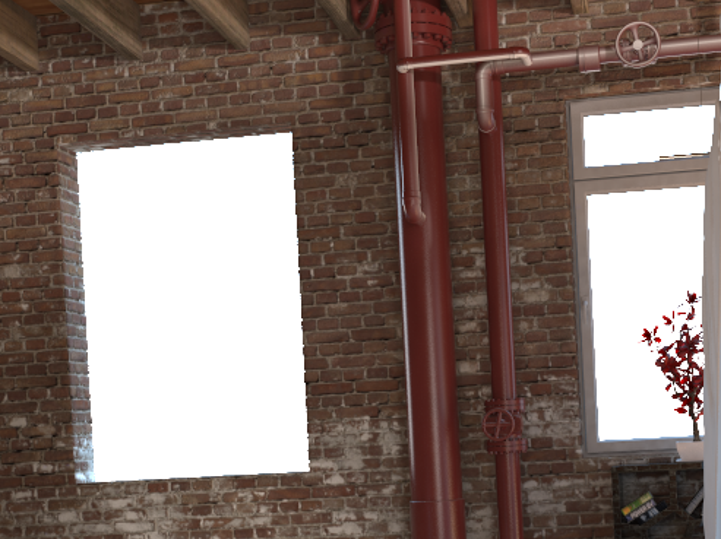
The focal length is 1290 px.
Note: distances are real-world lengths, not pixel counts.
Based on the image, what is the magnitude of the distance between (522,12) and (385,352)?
6.02ft

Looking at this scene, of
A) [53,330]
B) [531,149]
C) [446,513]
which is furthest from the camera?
[53,330]

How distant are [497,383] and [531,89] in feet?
4.92

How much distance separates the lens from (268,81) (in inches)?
273

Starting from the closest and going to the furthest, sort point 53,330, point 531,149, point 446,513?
point 446,513
point 531,149
point 53,330

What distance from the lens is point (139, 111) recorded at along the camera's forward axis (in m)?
7.10

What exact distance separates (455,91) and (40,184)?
2285 mm

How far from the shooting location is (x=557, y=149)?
651cm

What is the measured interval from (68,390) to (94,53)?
179cm

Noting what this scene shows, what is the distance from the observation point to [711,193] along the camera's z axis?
4.61 meters

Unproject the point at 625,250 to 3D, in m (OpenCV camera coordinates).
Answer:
(1.33, -0.10, 6.46)

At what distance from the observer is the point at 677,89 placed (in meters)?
6.48

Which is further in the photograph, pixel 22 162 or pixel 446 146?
pixel 22 162

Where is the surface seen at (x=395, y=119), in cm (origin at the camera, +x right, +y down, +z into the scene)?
(17, -72, 646)

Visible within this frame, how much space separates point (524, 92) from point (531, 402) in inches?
61.1

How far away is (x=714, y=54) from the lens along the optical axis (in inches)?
251

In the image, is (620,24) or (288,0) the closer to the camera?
(620,24)

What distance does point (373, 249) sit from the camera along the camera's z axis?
6.70 m

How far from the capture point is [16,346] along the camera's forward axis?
281 inches

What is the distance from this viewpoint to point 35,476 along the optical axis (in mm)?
7036

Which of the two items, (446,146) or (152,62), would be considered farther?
(152,62)

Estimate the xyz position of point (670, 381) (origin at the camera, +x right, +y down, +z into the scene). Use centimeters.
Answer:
(155, 55, 633)

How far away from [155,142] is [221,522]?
2.08 metres
